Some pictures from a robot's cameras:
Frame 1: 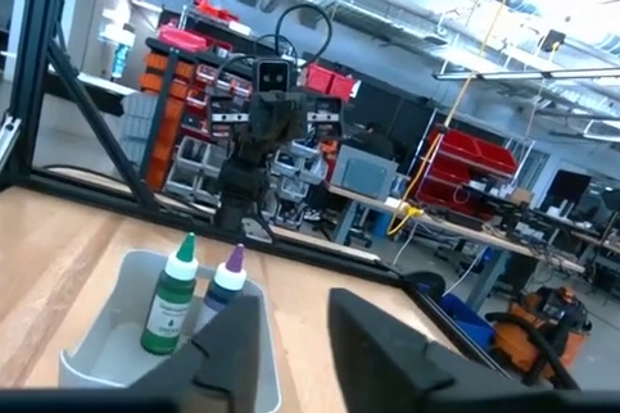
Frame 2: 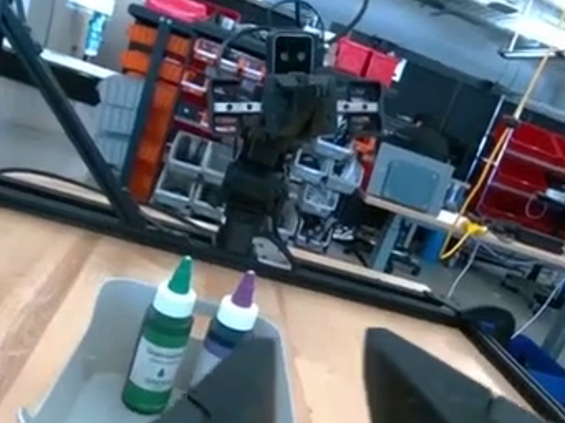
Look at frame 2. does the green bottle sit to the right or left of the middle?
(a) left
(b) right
a

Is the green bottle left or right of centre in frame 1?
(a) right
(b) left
b

